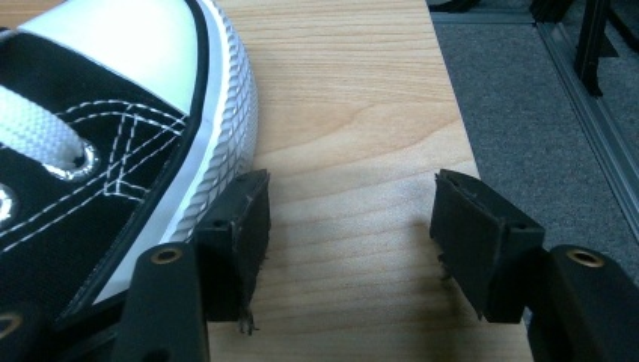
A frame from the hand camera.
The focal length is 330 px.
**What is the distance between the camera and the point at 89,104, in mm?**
82

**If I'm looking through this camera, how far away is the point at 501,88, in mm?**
880

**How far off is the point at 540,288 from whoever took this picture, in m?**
0.065

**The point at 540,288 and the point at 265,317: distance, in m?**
0.072

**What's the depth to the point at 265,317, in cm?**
9.9

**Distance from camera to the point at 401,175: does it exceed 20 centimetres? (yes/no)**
No.

